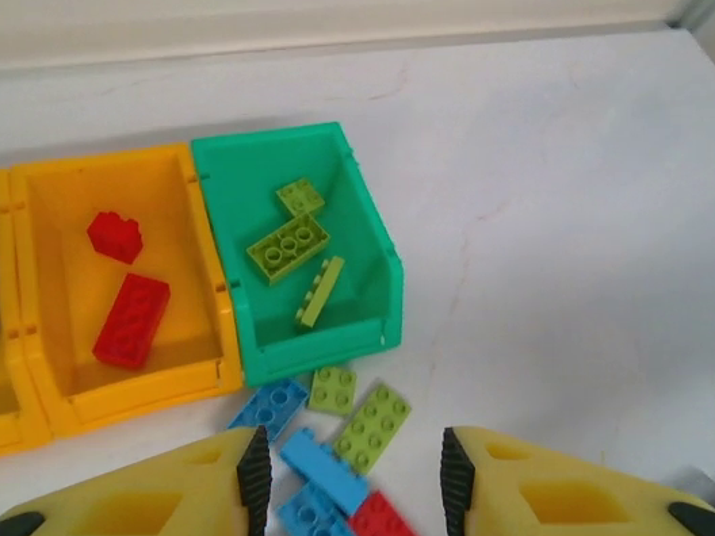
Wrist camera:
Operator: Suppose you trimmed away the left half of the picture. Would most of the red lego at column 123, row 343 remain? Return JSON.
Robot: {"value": "no"}
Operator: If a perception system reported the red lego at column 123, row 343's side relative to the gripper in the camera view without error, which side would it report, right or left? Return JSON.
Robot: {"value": "left"}
